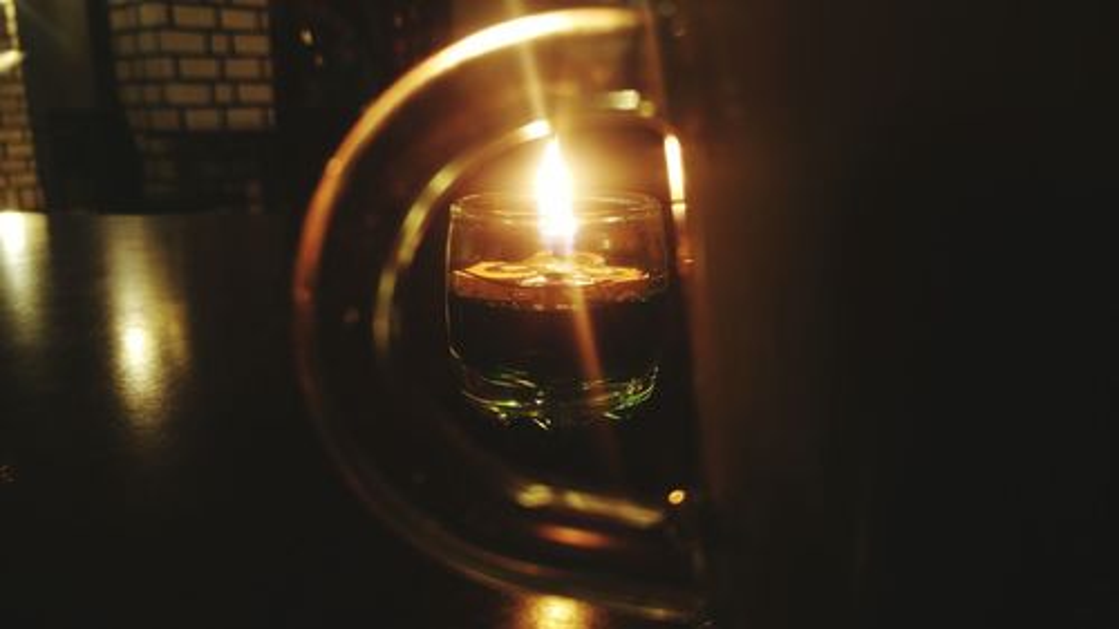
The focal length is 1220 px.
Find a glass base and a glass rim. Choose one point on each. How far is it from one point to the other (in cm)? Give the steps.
Glass base: at (553, 397), depth ≈ 35.2 cm
Glass rim: at (531, 213), depth ≈ 36.0 cm
Offset in the image plane ≈ 5.4 cm
Depth offset = 36.0 - 35.2 = 0.8 cm
Total distance = √(offset in the image plane² + depth offset²) = √(5.4² + 0.8²) = 5.5 cm
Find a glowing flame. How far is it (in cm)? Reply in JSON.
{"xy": [556, 198], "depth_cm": 34.6}
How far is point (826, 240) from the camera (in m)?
0.218
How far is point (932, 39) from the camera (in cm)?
20.7
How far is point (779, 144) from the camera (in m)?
0.218
